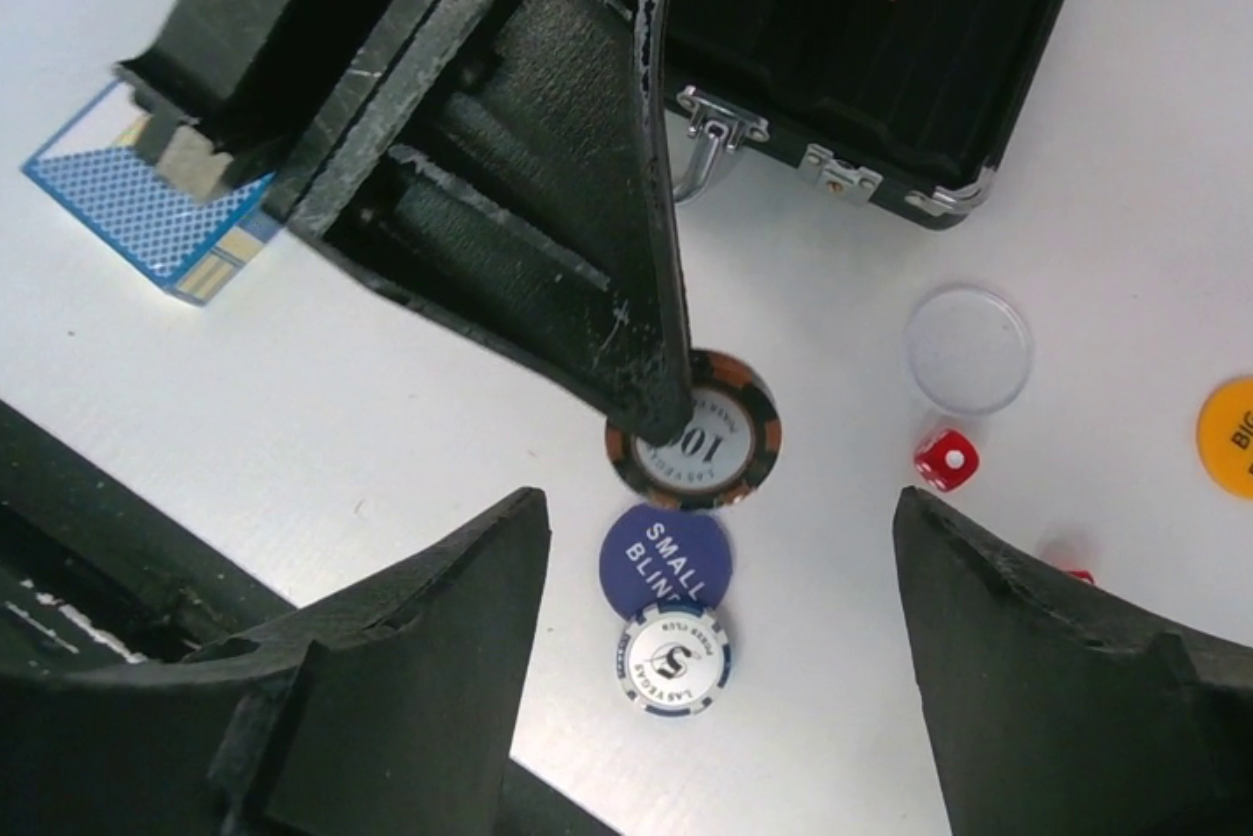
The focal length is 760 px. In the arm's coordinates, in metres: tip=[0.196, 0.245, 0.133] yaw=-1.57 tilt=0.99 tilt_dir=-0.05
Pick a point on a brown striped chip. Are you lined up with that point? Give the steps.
Brown striped chip: pixel (708, 454)
Going straight down, the gripper lands at: (715, 499)
Error right in the image: about -0.002 m
Error up in the image: about 0.010 m
Image right, in the arm's axes = (cos(yaw), sin(yaw)) = (cos(-1.57), sin(-1.57)) = (0.001, -1.000)
Image up, in the arm's axes = (-sin(yaw), cos(yaw)) = (1.000, 0.001)
Move = error right * image right + error up * image up = -0.002 * (0.001, -1.000) + 0.010 * (1.000, 0.001) = (0.010, 0.002) m
New position = tip + move = (0.196, 0.245) + (0.010, 0.002) = (0.206, 0.247) m
Length of the move = sqrt(0.010^2 + 0.002^2) = 0.010 m
Lined up (within 0.02 m)? 0.010 < 0.02, so yes
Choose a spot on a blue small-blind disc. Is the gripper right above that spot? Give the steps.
Blue small-blind disc: pixel (656, 556)
Going straight down, the gripper lands at: (715, 499)
Error right in the image: about -0.014 m
Error up in the image: about -0.021 m
Image right, in the arm's axes = (cos(yaw), sin(yaw)) = (cos(-1.57), sin(-1.57)) = (0.001, -1.000)
Image up, in the arm's axes = (-sin(yaw), cos(yaw)) = (1.000, 0.001)
Move = error right * image right + error up * image up = -0.014 * (0.001, -1.000) + (-0.021) * (1.000, 0.001) = (-0.021, 0.014) m
New position = tip + move = (0.196, 0.245) + (-0.021, 0.014) = (0.175, 0.259) m
Length of the move = sqrt((-0.021)^2 + 0.014^2) = 0.025 m
Lined up (within 0.02 m)? 0.025 >= 0.02, so no
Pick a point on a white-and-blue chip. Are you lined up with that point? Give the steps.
White-and-blue chip: pixel (675, 658)
Going straight down, the gripper lands at: (715, 499)
Error right in the image: about -0.007 m
Error up in the image: about -0.056 m
Image right, in the arm's axes = (cos(yaw), sin(yaw)) = (cos(-1.57), sin(-1.57)) = (0.001, -1.000)
Image up, in the arm's axes = (-sin(yaw), cos(yaw)) = (1.000, 0.001)
Move = error right * image right + error up * image up = -0.007 * (0.001, -1.000) + (-0.056) * (1.000, 0.001) = (-0.056, 0.007) m
New position = tip + move = (0.196, 0.245) + (-0.056, 0.007) = (0.140, 0.252) m
Length of the move = sqrt((-0.056)^2 + 0.007^2) = 0.056 m
Lined up (within 0.02 m)? 0.056 >= 0.02, so no
